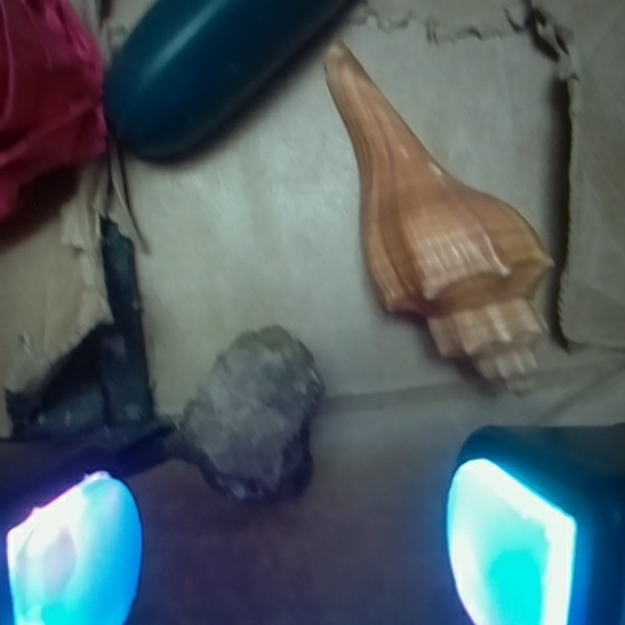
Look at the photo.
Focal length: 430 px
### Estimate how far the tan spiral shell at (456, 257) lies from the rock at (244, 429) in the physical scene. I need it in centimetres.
5.1 cm.

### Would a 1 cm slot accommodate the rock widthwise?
No.

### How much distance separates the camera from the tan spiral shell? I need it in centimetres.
8.0 cm.

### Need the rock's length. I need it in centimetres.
3.4 cm.

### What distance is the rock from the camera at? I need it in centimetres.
8.1 cm.

